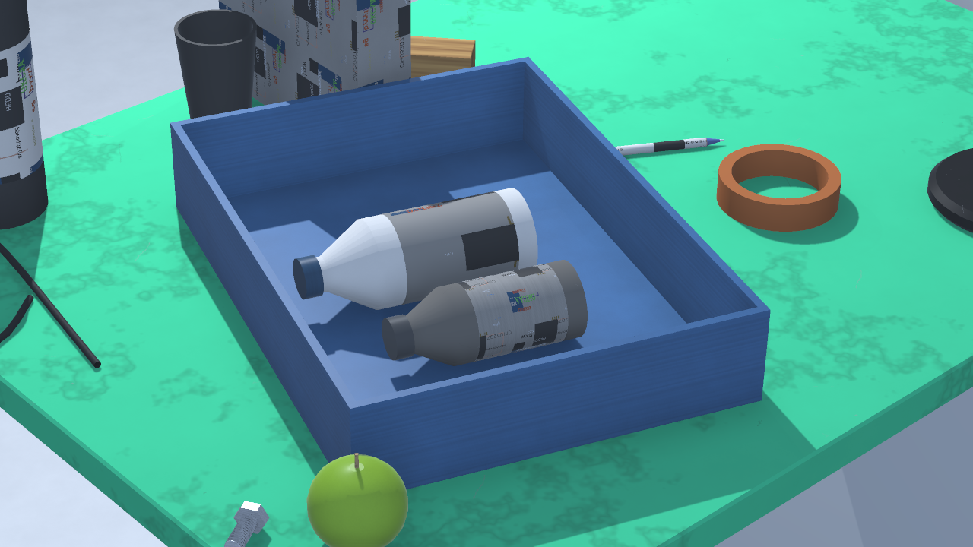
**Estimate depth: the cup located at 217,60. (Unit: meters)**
1.77

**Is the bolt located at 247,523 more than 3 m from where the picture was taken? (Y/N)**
N.

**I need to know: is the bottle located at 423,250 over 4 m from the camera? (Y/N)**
N.

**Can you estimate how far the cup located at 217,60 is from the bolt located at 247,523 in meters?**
0.50

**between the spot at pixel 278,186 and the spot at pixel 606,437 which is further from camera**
spot at pixel 278,186

